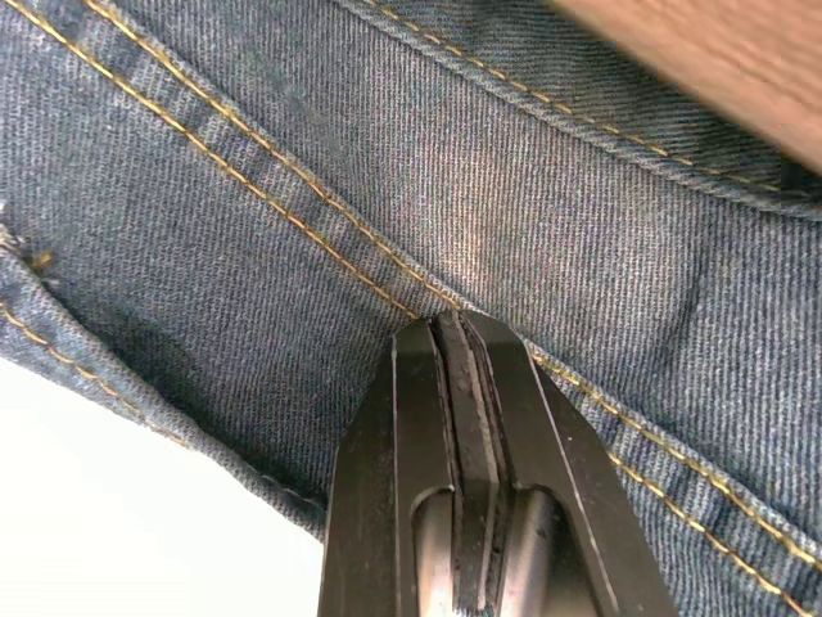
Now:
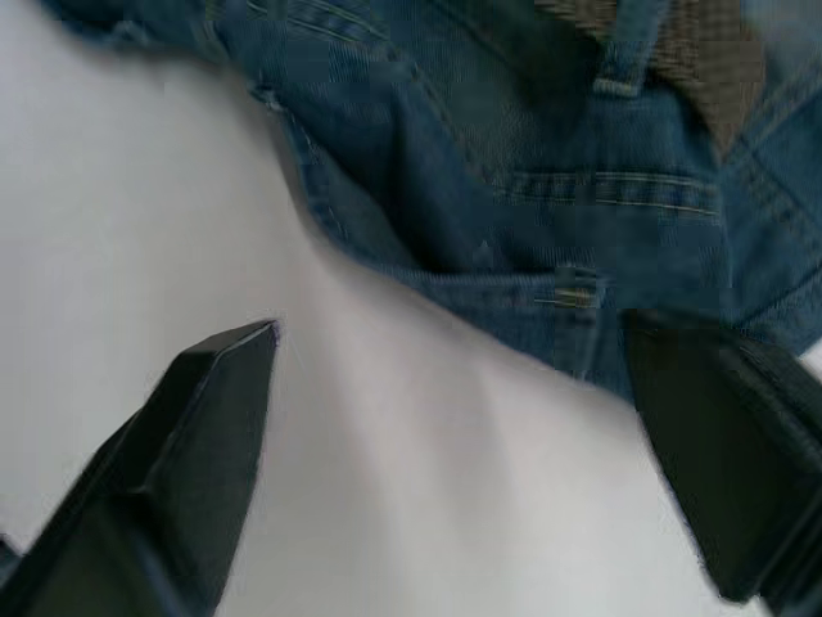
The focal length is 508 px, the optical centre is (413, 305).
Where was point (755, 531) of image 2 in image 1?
on the gripper
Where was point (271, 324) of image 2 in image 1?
on the gripper
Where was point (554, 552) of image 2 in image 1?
out of view
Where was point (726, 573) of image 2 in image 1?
on the gripper
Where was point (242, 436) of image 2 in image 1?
on the gripper
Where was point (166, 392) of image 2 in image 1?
on the gripper
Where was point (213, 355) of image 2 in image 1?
on the gripper
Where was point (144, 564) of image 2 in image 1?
on the gripper
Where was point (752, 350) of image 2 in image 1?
on the gripper
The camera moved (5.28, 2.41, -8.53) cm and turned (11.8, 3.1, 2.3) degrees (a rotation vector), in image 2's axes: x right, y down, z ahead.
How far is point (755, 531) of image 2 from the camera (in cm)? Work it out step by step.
In image 1: it moves with the camera, so can't triangulate
Depth by eye ~ 6.3 cm
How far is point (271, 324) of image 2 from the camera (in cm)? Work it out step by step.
In image 1: it moves with the camera, so can't triangulate
Depth by eye ~ 10.1 cm
